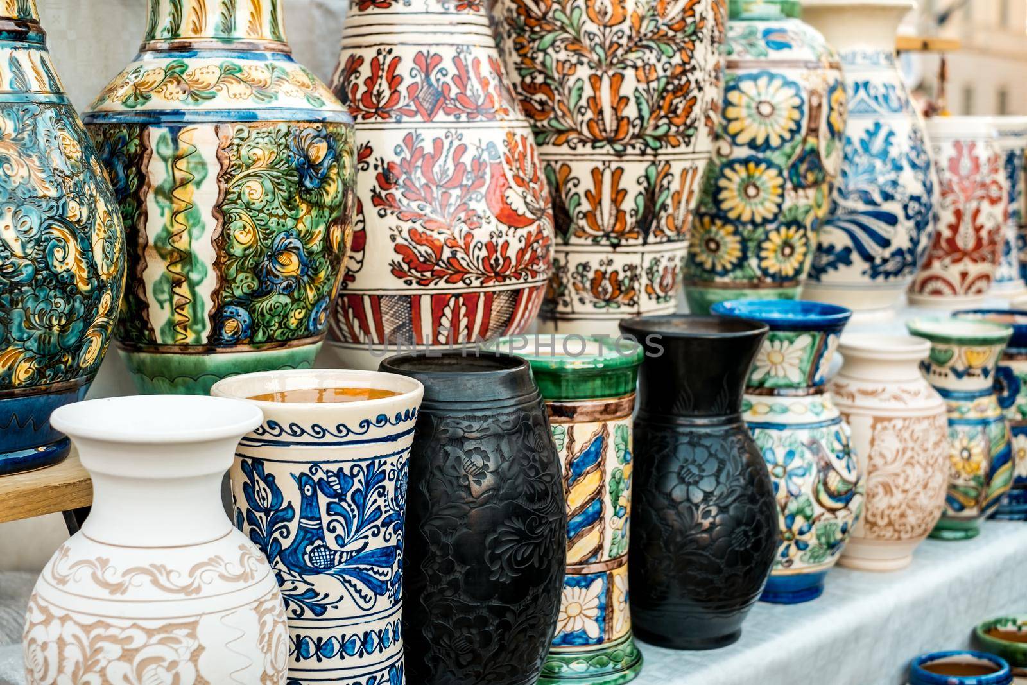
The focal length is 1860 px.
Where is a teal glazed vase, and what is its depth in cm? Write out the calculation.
Position in the image: (801, 440)
Endpoints: (789, 300), (816, 598)
Apparent size = sqrt((816 - 789)**2 + (598 - 300)**2) = 299 px
Physical size ~ 29.8 cm
Distance = focal length * physical size / apparent size = 1860 * 29.8 / 299 = 185.4 cm
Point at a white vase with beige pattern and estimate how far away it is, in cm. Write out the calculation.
Position in the image: (891, 447)
Endpoints: (886, 336), (900, 568)
Apparent size = sqrt((900 - 886)**2 + (568 - 336)**2) = 232 px
Physical size ~ 24.6 cm
Distance = focal length * physical size / apparent size = 1860 * 24.6 / 232 = 197.2 cm
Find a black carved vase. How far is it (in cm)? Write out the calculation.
Position in the image: (698, 483)
Endpoints: (694, 316), (698, 646)
Apparent size = sqrt((698 - 694)**2 + (646 - 316)**2) = 330 px
Physical size ~ 30.2 cm
Distance = focal length * physical size / apparent size = 1860 * 30.2 / 330 = 170.2 cm
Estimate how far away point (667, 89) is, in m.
1.82
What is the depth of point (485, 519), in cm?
146.8
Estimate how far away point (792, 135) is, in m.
2.04
